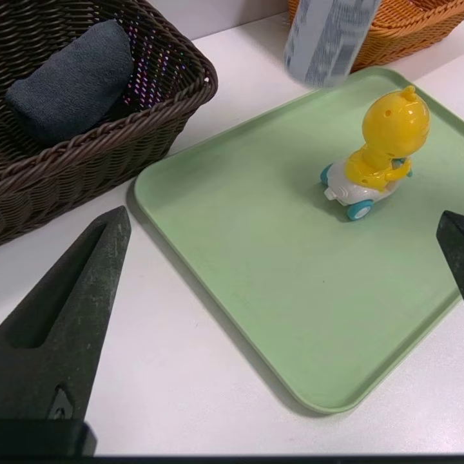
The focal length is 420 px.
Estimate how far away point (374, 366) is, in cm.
32.1
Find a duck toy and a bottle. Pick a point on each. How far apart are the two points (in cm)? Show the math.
Duck toy: at (363, 178), depth ≈ 37.1 cm
Bottle: at (332, 21), depth ≈ 26.5 cm
Difference across the image ≈ 9.9 cm
Depth difference = 37.1 - 26.5 = 10.6 cm
Straight-line distance = √(difference across the image² + depth difference²) = √(9.9² + 10.6²) = 14.5 cm
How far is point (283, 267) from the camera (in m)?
0.36
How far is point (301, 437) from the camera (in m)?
0.29
